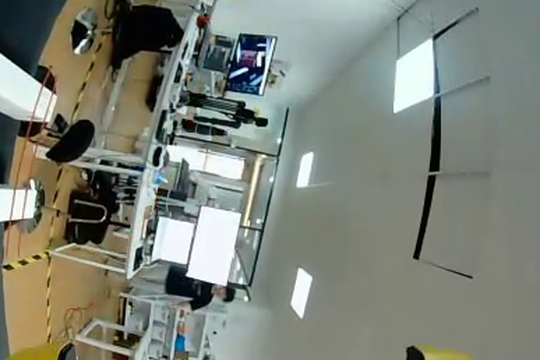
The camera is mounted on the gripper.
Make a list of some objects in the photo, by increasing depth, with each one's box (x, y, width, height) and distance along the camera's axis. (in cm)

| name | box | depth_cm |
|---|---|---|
| black office chair | [46, 120, 49, 43] | 111.5 |
| square ceiling light | [393, 39, 42, 74] | 196.4 |
| white desk | [52, 13, 148, 266] | 196.6 |
| wall-mounted television | [226, 33, 50, 63] | 234.0 |
| white monitor | [187, 207, 54, 78] | 241.5 |
| white monitor | [152, 216, 43, 48] | 243.0 |
| square ceiling light | [290, 268, 23, 50] | 393.7 |
| square ceiling light | [296, 152, 18, 35] | 496.9 |

